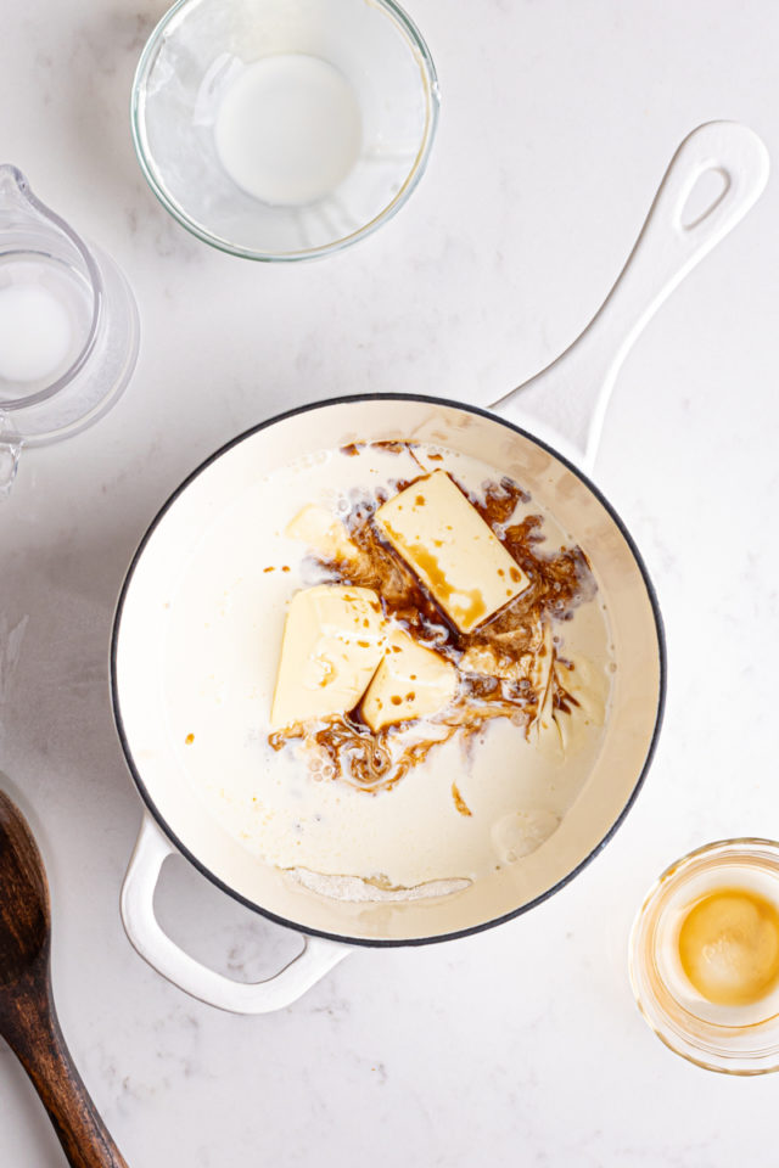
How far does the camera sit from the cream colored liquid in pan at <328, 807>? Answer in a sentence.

The distance between the lens and the cream colored liquid in pan at <328, 807> is 60.6 centimeters.

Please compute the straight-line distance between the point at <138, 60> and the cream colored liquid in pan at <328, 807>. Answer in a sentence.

The vector from the point at <138, 60> to the cream colored liquid in pan at <328, 807> has a length of 30.2 centimeters.

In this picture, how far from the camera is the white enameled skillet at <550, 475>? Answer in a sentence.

The z-distance from the camera to the white enameled skillet at <550, 475> is 58.0 centimeters.

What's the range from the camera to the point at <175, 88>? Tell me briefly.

The depth of the point at <175, 88> is 61.1 centimeters.

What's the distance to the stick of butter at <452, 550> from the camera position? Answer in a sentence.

The range from the camera to the stick of butter at <452, 550> is 60.1 centimeters.

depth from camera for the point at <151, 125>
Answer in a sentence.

Measured from the camera, the point at <151, 125> is 60.9 centimeters away.

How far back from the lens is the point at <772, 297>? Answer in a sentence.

The distance between the lens and the point at <772, 297> is 62.0 centimeters.

